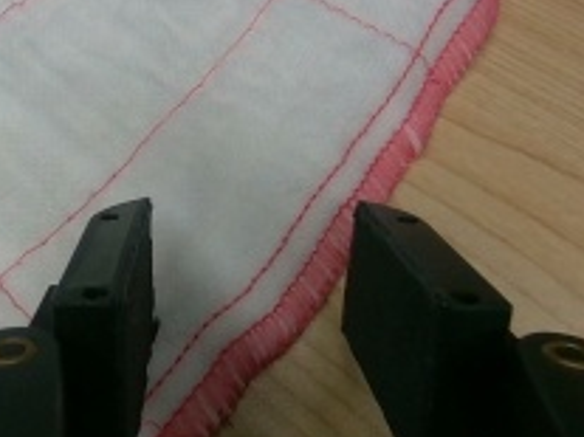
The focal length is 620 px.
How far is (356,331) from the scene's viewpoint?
0.10m

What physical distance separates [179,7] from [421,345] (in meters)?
0.10

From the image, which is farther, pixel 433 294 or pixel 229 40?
pixel 229 40

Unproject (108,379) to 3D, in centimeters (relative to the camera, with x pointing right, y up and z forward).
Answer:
(-2.1, -1.9, 6.9)

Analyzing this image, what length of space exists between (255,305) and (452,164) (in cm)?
5.3

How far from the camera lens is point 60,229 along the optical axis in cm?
11.2

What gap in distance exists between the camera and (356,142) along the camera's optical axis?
0.13 meters

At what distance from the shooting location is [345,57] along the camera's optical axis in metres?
0.14

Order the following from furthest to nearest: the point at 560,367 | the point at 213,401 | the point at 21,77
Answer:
the point at 21,77
the point at 213,401
the point at 560,367

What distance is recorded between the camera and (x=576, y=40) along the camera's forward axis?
0.16 meters

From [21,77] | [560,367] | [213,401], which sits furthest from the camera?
[21,77]

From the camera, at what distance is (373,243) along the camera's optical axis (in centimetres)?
8.6

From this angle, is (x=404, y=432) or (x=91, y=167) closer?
(x=404, y=432)

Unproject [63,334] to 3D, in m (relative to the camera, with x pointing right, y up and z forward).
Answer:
(-0.026, -0.013, 0.067)

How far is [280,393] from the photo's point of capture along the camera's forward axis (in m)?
0.11

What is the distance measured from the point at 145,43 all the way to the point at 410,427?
0.10 metres

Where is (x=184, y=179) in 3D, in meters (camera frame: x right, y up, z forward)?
(-0.021, 0.008, 0.119)

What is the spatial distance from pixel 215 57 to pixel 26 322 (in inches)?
2.66

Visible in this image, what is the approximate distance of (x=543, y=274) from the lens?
0.411 ft

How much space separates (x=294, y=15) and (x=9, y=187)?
7.2 centimetres

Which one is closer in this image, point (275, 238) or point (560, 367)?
point (560, 367)

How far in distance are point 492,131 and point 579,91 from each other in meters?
0.03

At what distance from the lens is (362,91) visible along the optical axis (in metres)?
0.13
